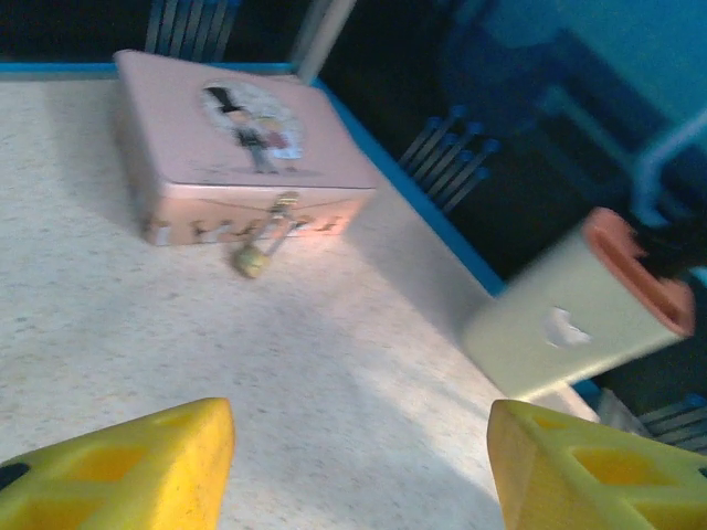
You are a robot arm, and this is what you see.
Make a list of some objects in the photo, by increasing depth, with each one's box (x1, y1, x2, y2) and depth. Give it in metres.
1. pink metal box: [115, 51, 381, 245], 0.387 m
2. brass padlock: [232, 192, 303, 278], 0.428 m

